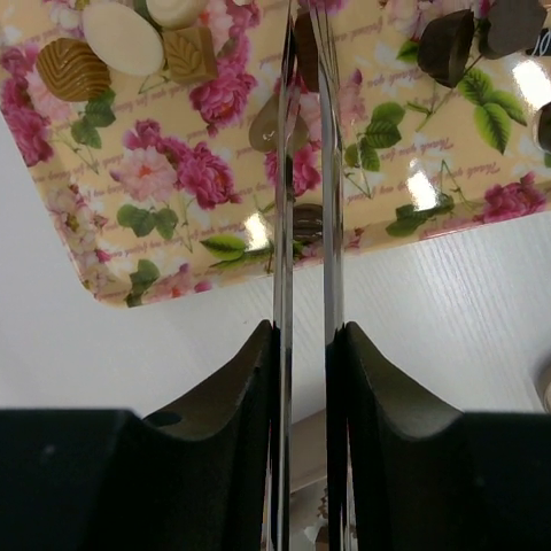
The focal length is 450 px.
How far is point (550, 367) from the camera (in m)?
0.25
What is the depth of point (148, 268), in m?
0.27
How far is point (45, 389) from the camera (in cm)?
31.4
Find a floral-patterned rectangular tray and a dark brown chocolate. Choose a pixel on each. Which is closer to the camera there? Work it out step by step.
Floral-patterned rectangular tray: pixel (155, 188), depth ≈ 24.8 cm
Dark brown chocolate: pixel (447, 39), depth ≈ 18.1 cm
Compare the depths: 18.1 < 24.8
Closer: dark brown chocolate
